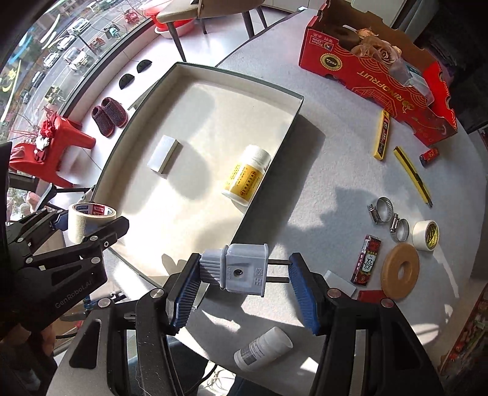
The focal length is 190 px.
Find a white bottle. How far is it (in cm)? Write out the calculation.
Position in the image: (241, 186)
Endpoints: (233, 200), (261, 148)
Size in the image = √((261 − 233)² + (200 − 148)²) = 59 px
True size ≈ 6.2 cm
Depth = focal length × true size / size in the image = 190 × 6.2 / 59 = 20.0 cm
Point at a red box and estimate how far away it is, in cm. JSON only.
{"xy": [361, 75], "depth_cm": 18.4}
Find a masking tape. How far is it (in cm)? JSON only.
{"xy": [85, 217], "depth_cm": 11.2}
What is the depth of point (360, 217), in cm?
21.2
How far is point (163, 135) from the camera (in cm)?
22.0
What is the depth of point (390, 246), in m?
0.204
